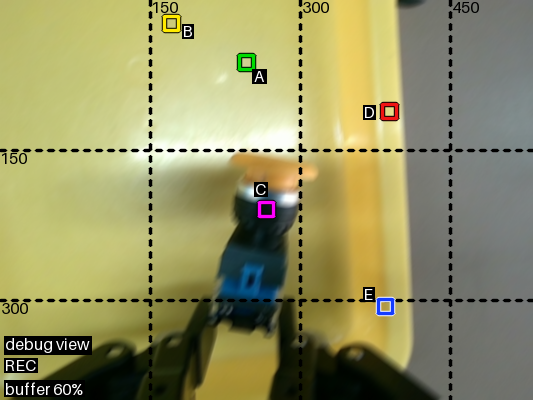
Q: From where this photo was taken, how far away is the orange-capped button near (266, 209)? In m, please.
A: Approx. 0.13 m.
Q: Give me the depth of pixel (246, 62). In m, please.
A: Approx. 0.18 m.
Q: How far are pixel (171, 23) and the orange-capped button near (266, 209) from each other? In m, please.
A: Approx. 0.12 m.
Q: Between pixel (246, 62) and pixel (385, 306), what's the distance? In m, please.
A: Approx. 0.16 m.
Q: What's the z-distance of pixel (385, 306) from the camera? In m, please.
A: Approx. 0.18 m.
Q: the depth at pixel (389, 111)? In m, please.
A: Approx. 0.16 m.
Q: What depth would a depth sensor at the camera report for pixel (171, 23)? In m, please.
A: Approx. 0.17 m.
